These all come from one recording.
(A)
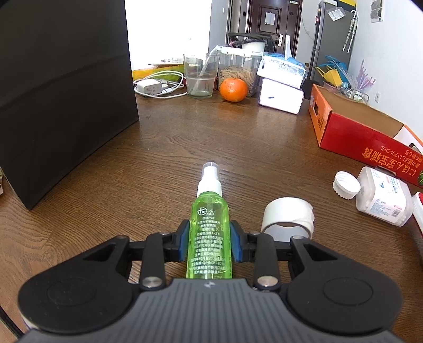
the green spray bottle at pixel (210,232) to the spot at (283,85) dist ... 39.0 cm
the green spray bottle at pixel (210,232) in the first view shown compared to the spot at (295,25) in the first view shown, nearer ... the green spray bottle at pixel (210,232) in the first view shown
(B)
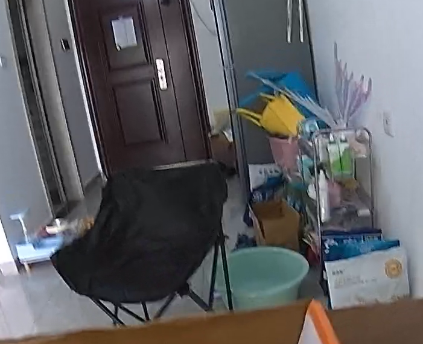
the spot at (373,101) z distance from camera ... 175.0 cm
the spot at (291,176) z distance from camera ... 239.8 cm
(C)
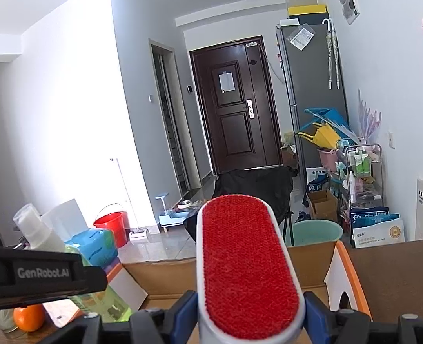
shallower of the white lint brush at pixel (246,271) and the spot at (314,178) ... the white lint brush at pixel (246,271)
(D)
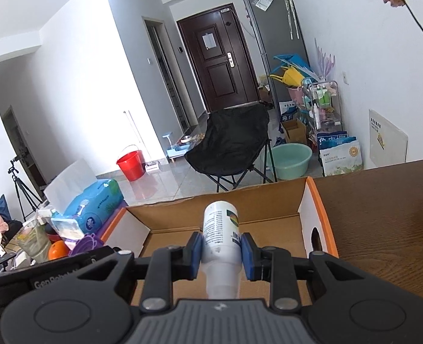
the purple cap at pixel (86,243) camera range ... 19.7 cm
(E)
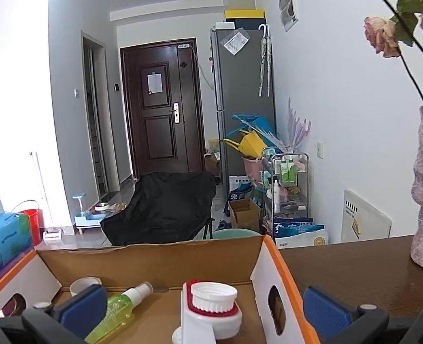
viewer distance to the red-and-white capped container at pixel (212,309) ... 23.3 cm
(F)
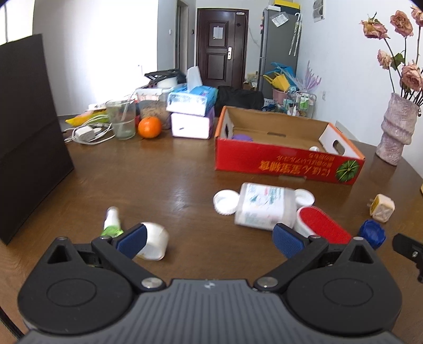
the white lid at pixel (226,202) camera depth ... 29.9 cm
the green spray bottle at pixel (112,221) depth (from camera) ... 24.3 cm
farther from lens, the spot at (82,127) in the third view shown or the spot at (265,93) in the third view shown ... the spot at (265,93) in the third view shown
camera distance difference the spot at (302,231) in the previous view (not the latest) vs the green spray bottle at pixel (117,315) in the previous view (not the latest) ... 135.0 cm
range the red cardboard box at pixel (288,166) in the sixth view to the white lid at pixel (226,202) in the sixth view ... 15.6 cm
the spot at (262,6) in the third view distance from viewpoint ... 390.4 cm
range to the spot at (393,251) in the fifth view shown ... 42.8 cm
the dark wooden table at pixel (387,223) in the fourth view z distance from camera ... 25.0 cm
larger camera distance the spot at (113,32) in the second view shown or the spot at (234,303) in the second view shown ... the spot at (113,32) in the second view shown
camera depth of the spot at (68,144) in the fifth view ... 269.7 cm
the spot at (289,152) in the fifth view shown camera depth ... 216.5 cm
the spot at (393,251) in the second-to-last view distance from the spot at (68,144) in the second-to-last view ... 285.9 cm
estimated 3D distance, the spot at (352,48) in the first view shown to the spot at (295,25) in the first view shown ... 197.8 cm
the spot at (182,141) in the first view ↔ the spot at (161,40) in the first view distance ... 290.3 cm
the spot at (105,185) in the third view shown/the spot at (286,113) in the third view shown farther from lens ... the spot at (286,113) in the third view shown
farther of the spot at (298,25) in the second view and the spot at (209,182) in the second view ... the spot at (298,25) in the second view
